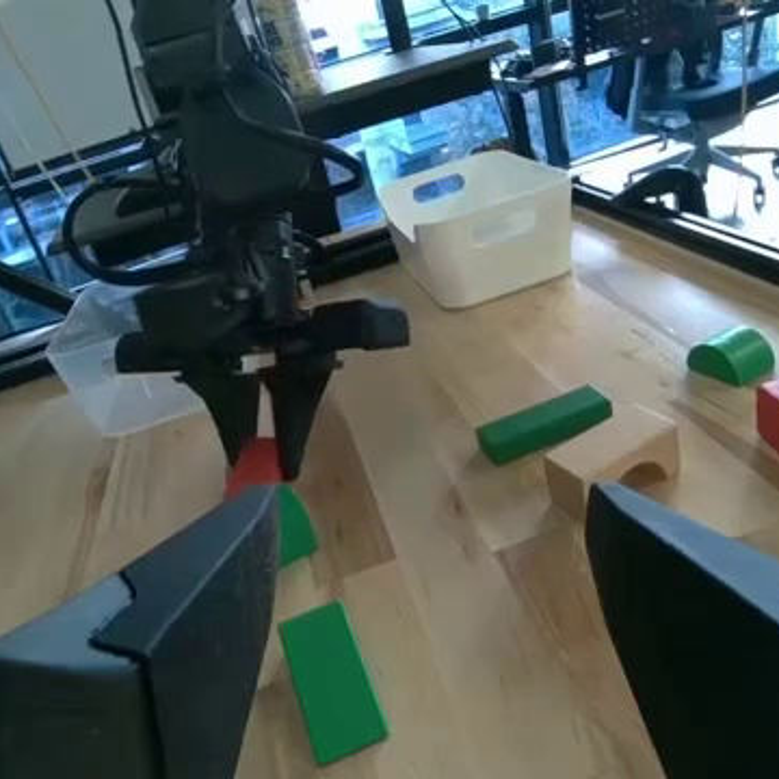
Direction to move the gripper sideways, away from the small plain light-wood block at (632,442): left.
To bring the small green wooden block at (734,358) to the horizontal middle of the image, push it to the left.
